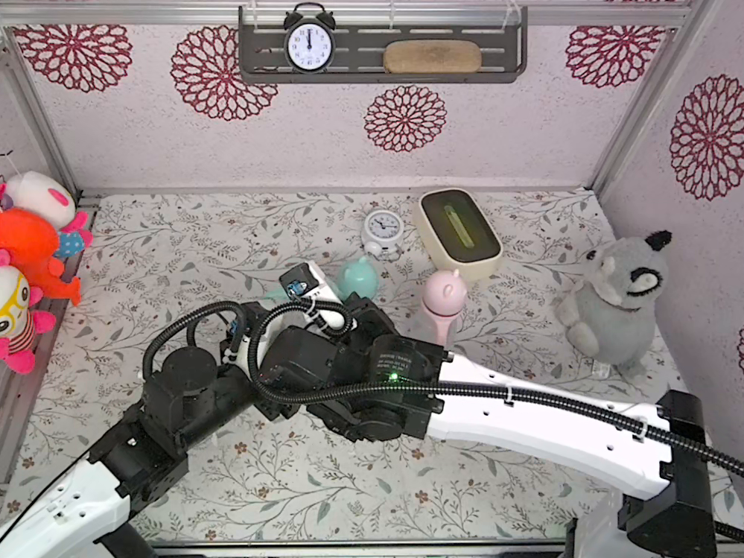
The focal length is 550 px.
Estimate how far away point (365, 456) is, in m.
0.873
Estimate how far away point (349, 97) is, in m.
1.110
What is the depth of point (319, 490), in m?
0.843
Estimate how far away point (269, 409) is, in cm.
66.0
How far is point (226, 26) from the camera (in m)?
0.982
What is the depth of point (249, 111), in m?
1.126
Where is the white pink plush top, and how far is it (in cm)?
(27, 191), 95.4 cm
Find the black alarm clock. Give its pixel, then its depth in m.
(310, 45), 0.914 m
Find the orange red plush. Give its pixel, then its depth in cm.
(25, 235), 90.9 cm
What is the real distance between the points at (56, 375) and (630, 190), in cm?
119.8
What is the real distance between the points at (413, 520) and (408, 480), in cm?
5.9
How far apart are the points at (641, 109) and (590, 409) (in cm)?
87.6
